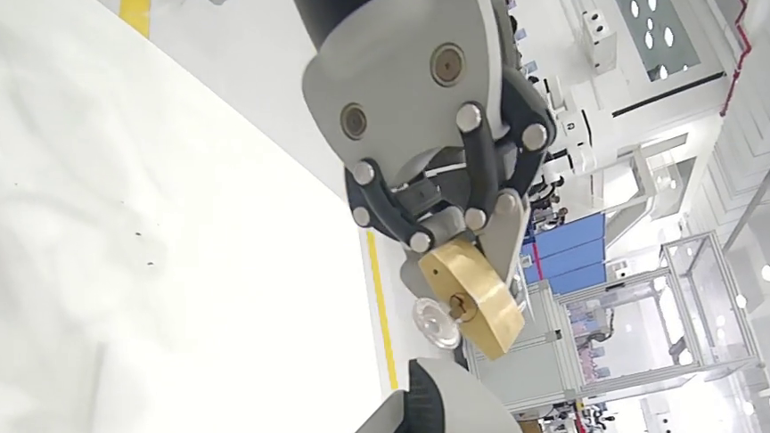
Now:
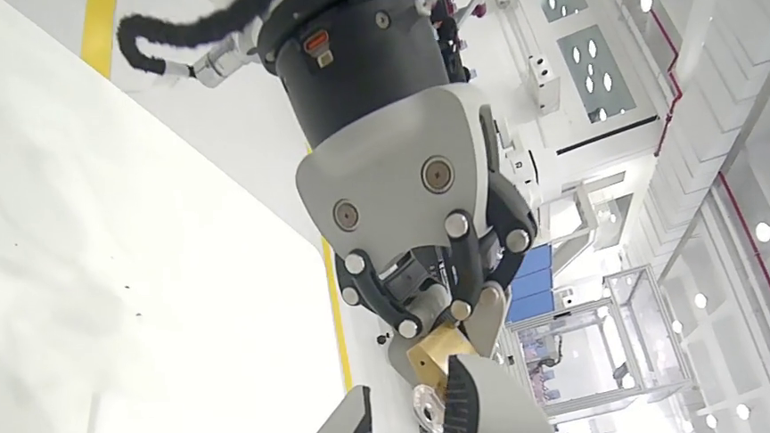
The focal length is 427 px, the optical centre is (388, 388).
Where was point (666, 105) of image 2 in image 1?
[733, 60]
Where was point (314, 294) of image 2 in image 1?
[349, 258]
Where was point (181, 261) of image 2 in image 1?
[204, 216]
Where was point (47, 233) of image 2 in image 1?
[56, 182]
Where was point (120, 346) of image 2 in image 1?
[137, 304]
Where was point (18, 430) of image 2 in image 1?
[22, 391]
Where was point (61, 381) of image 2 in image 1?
[71, 340]
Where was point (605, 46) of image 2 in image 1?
out of view
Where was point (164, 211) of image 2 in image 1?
[186, 162]
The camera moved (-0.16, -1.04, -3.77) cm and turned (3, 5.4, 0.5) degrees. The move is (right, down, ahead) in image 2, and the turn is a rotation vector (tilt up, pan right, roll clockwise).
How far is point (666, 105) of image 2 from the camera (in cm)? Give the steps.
In image 1: (733, 60)
Lens distortion: too large to triangulate
Estimated depth ≈ 516.7 cm
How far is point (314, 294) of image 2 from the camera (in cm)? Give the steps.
In image 1: (349, 258)
Lens distortion: small
Without the rotation = (349, 258) rotated by (-3, -5.4, -0.5) degrees = (308, 281)
Disparity in y = 281 − 294 = -13 px
Pixels from centre = 281 − 388 = -107 px
Depth = (focal length × move down − pixels from centre × move ahead) / disparity = (427 × (-1.04) − (-107) × (-3.77)) / (-13) = (-444.08 − 403.39) / (-13) = -847.47 / (-13) = 65.2 cm
